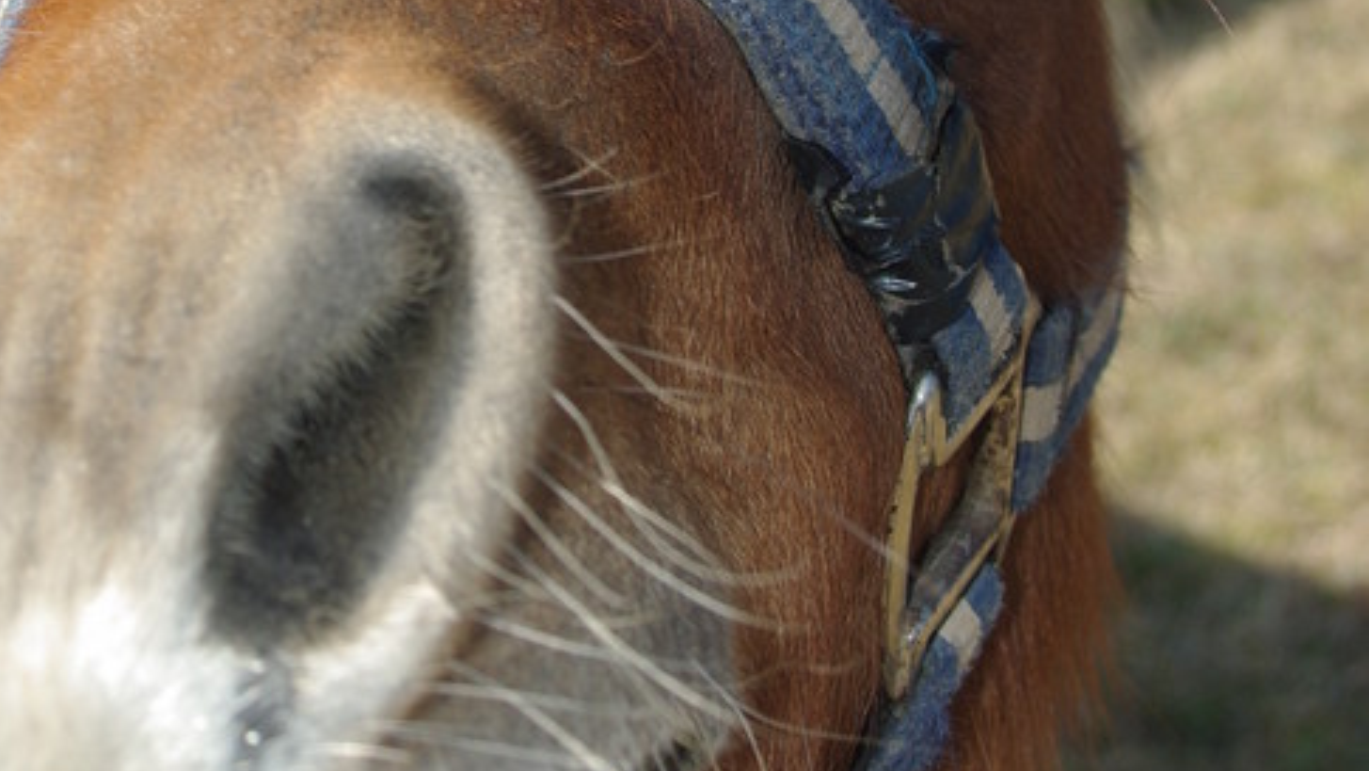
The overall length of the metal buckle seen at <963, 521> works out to 5.7 cm.
